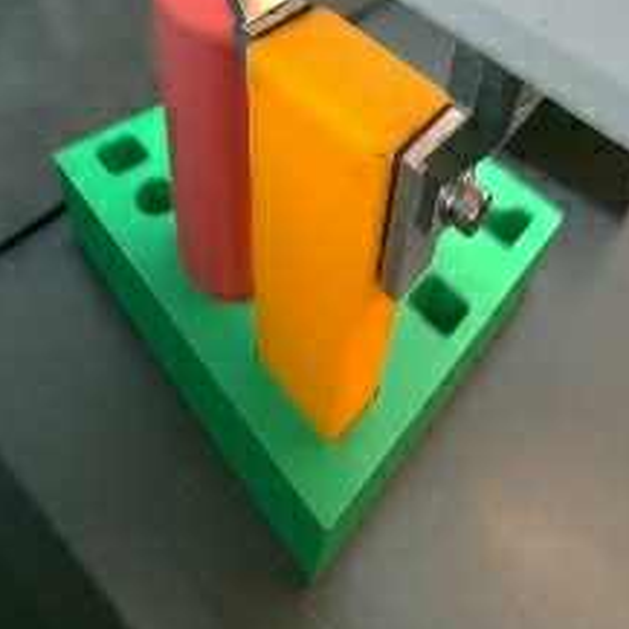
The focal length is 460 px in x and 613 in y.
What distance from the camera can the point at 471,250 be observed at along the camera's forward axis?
0.267 metres

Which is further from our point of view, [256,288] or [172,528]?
[172,528]

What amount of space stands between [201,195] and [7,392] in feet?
0.467

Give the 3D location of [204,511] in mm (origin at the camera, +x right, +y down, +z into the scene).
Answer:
(-53, 71, 220)

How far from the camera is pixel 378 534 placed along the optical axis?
0.742 feet

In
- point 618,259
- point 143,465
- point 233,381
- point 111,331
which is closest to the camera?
point 233,381

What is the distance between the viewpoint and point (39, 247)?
29.1 centimetres

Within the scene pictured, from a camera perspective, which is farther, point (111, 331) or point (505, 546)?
point (111, 331)

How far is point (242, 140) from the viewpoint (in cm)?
17.6

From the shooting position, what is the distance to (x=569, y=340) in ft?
1.016

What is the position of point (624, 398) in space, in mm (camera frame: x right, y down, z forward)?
(196, 40, 289)

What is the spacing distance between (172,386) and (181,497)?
0.049m

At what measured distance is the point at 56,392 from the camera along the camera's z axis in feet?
0.792

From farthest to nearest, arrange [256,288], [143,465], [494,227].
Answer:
[494,227], [143,465], [256,288]

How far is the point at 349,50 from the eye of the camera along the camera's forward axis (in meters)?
0.118

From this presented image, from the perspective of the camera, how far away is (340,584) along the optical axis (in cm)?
21.2

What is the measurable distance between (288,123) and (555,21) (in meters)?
0.071

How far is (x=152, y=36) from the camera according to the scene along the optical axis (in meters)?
0.357

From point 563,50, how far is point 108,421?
0.236 m

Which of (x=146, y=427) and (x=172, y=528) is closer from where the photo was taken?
(x=172, y=528)

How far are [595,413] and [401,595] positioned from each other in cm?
15.7

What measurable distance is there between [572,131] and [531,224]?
0.144 meters

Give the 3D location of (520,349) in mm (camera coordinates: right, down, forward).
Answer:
(135, 17, 300)
